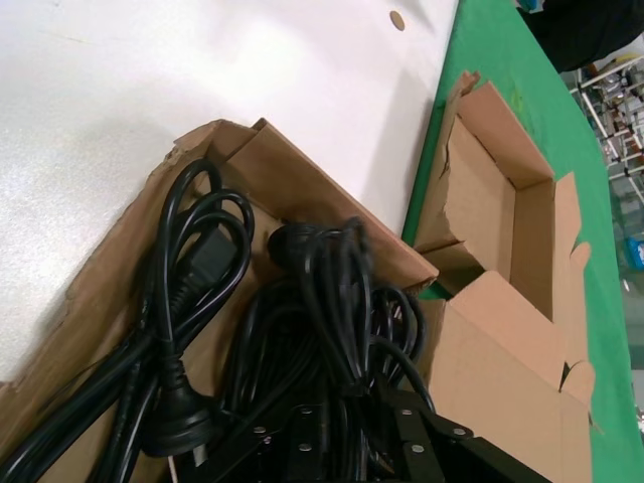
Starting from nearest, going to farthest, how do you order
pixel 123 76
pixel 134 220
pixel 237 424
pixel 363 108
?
pixel 134 220, pixel 237 424, pixel 123 76, pixel 363 108

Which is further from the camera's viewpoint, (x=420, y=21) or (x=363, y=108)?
(x=420, y=21)

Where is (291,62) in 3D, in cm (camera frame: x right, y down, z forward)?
(-2.8, -15.6, 33.9)

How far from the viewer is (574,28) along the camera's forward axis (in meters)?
1.86

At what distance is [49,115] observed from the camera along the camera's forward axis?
8.17 inches

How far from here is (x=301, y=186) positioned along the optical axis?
251 millimetres

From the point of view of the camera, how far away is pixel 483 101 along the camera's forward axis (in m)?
0.47

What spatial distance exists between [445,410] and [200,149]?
23.6 cm

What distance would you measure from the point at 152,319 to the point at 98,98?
5.35 inches

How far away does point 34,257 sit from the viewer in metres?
0.19

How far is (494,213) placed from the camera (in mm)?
498

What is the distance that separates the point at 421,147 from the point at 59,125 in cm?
33.9

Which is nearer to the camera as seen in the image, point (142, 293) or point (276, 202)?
point (142, 293)

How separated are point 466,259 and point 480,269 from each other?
0.02m

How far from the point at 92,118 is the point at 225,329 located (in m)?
0.14

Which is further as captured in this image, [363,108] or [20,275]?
[363,108]

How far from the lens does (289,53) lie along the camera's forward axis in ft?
1.12

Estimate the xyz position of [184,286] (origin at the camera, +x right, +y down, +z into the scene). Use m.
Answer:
(-0.071, 0.022, 0.201)

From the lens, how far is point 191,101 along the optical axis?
266 millimetres

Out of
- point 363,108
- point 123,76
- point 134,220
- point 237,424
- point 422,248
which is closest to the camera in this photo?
point 134,220

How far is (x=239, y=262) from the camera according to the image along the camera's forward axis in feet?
0.74

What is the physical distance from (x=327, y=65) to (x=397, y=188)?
0.13 meters

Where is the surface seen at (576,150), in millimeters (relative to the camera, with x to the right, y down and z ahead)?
(526, -195, 815)
